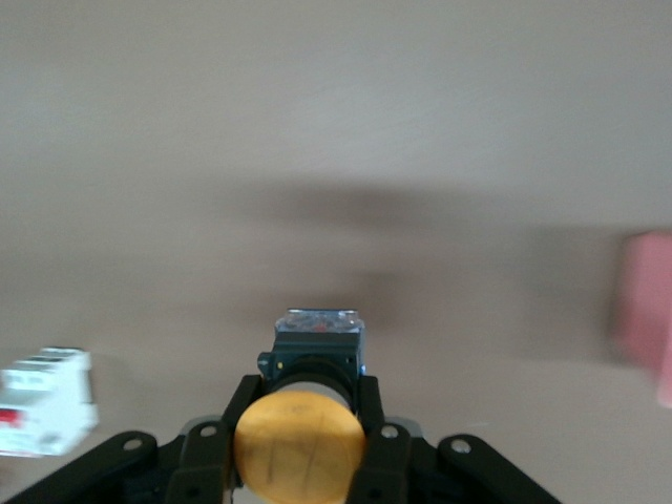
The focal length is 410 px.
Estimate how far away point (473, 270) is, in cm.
31.5
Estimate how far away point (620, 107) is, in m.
0.282
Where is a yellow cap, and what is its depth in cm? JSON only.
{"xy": [298, 442], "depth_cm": 11.1}
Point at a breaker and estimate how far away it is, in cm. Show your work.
Position in the image: (41, 415)
Edge pixels: (49, 348), (49, 455)
Apparent size = 455 - 348 = 107 px
Physical size ≈ 8.6 cm
Distance = focal length × physical size / apparent size = 410 × 8.6 / 107 = 33.0 cm
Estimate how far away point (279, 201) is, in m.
0.312
